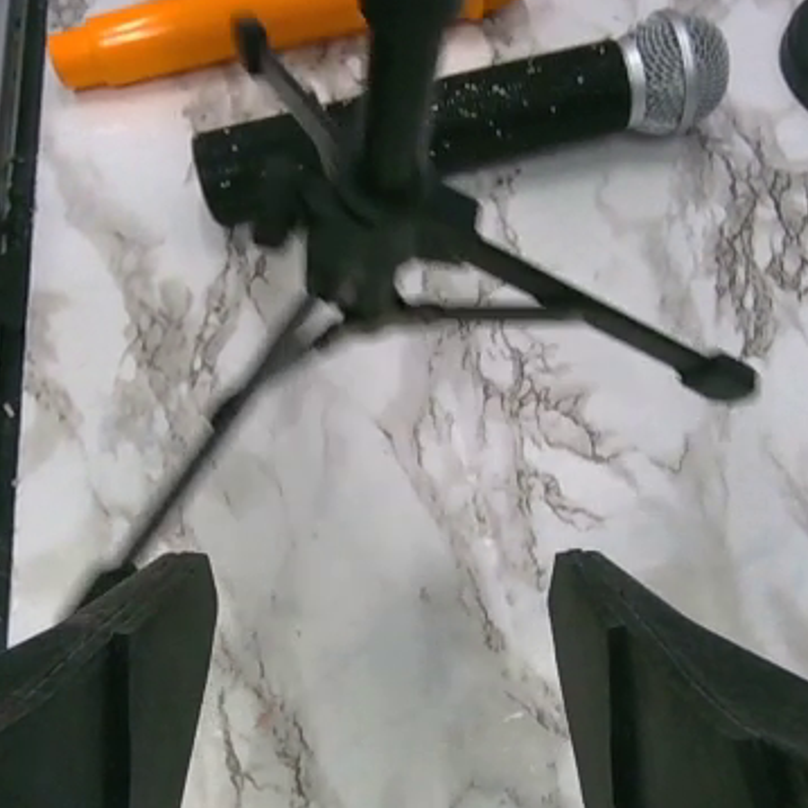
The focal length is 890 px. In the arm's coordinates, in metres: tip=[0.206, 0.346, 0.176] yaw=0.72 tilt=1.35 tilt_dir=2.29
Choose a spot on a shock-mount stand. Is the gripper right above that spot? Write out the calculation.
Shock-mount stand: at (373, 213)
Spot straight below the gripper: (408, 744)
Gap right in the picture ~ -0.001 m
Gap up in the picture ~ 0.065 m
Picture right, in the arm's axes = (cos(yaw), sin(yaw)) = (cos(0.72), sin(0.72)) = (0.752, 0.659)
Picture up, in the arm's axes = (-sin(yaw), cos(yaw)) = (-0.659, 0.752)
Move = gap right * picture right + gap up * picture up = -0.001 * (0.752, 0.659) + 0.065 * (-0.659, 0.752) = (-0.044, 0.048) m
Target = tip + move = (0.206, 0.346) + (-0.044, 0.048) = (0.162, 0.394) m
Distance to move = sqrt((-0.044)**2 + 0.048**2) = 0.065 m
Lined up (within 0.02 m)? 0.065 >= 0.02, so no
